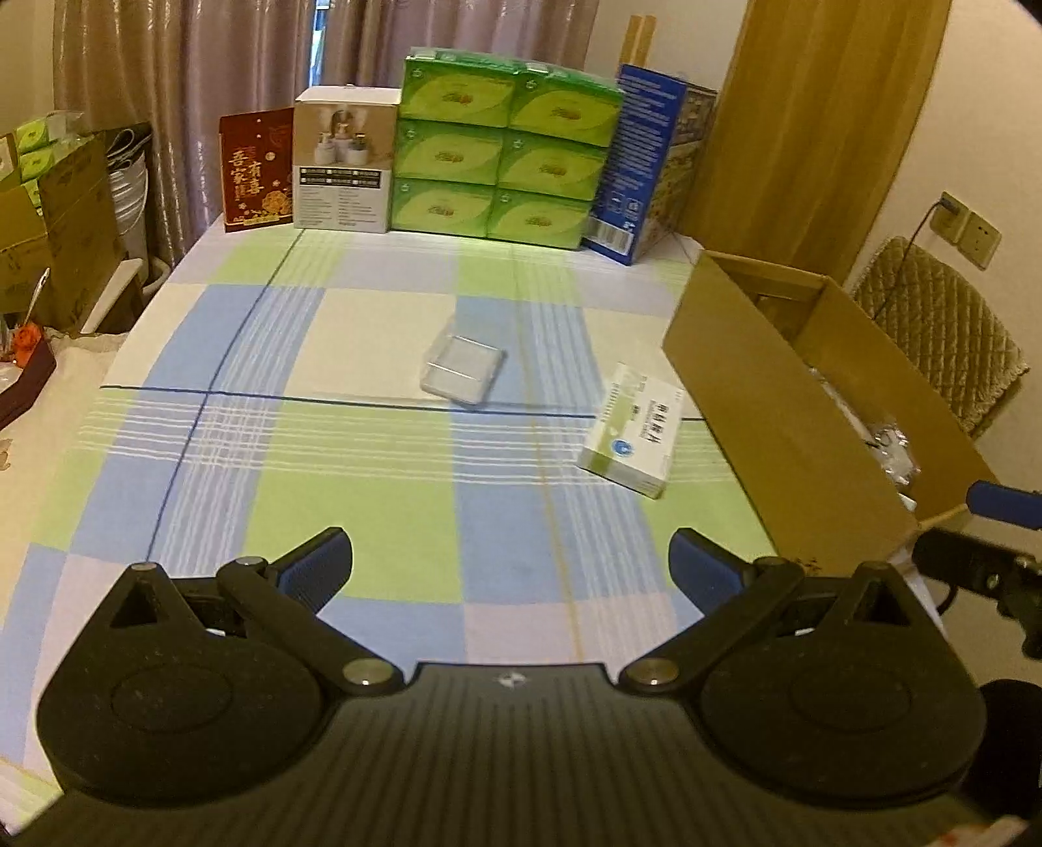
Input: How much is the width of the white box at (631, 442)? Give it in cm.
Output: About 7 cm.
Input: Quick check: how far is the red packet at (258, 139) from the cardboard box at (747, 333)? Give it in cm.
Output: About 58 cm.
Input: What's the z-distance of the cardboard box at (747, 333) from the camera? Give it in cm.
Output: About 38 cm.
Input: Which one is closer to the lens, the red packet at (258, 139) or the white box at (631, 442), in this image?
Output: The white box.
